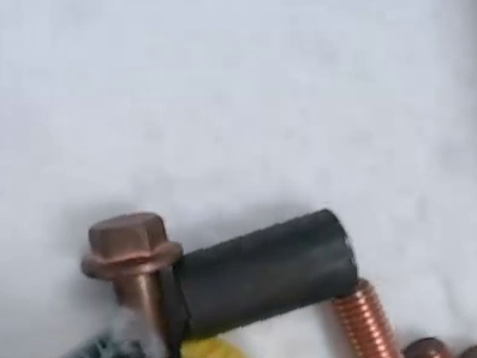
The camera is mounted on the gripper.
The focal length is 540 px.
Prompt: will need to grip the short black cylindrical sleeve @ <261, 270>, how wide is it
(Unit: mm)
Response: Around 18 mm across.

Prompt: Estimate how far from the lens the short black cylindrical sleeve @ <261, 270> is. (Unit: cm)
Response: About 10.9 cm.

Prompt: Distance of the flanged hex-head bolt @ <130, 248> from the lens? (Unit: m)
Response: Its depth is about 0.105 m.

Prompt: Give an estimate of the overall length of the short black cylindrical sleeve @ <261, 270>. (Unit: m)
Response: I'd guess 0.036 m.

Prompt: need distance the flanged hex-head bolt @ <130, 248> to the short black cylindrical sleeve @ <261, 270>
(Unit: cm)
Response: My estimate is 2.7 cm.

